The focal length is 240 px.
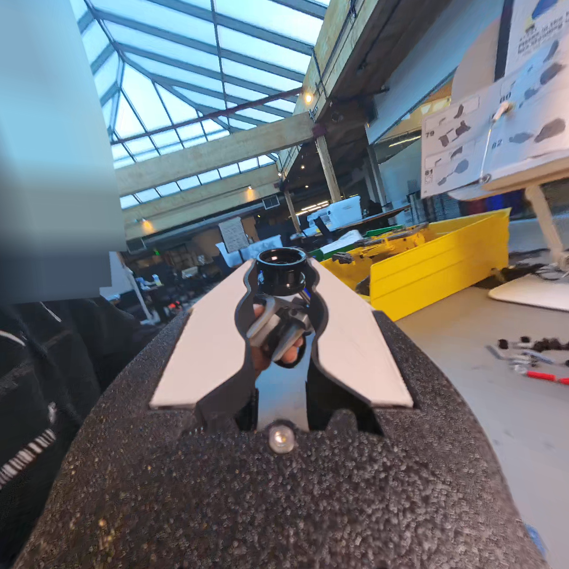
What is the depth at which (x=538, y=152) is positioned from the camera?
0.26m

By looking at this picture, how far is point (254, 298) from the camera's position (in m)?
0.24

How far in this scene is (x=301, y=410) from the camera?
255 millimetres

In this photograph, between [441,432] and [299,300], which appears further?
[299,300]

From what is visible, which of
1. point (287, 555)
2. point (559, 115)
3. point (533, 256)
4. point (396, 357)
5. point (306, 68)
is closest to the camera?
point (287, 555)

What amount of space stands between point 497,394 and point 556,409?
0.03 meters

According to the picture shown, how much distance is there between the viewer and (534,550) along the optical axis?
4.1 centimetres

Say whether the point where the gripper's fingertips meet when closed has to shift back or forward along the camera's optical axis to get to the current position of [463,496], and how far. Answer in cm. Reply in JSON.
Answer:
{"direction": "back", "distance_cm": 10.6}

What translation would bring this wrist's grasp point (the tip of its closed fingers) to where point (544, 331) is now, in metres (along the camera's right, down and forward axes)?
(0.271, 0.064, 0.096)

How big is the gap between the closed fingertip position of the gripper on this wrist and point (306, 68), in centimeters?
646.7

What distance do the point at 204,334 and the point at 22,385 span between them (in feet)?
0.84

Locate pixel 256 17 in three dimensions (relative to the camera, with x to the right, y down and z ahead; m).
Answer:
(-0.476, -4.485, 4.012)

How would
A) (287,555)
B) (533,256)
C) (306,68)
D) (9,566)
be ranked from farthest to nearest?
(306,68), (533,256), (9,566), (287,555)

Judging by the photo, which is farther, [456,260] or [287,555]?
[456,260]

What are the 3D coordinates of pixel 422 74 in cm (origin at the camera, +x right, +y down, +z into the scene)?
(231.1, -353.0, 400.8)

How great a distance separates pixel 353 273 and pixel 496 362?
343mm

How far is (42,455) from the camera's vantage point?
19.7 centimetres

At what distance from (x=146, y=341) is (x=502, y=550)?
17.17 inches

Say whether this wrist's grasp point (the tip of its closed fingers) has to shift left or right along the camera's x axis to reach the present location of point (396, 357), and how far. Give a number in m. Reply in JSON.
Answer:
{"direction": "right", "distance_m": 0.035}

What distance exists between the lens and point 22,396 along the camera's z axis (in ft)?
0.69

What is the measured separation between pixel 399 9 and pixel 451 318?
5210 mm

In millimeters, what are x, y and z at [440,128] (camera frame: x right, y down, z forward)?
(244, -244, 375)

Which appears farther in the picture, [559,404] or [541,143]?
[541,143]

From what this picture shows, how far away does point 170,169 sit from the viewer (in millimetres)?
4905

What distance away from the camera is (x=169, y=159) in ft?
16.02

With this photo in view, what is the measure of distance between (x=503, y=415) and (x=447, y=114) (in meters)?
0.41

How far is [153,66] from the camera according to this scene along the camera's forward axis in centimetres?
472.4
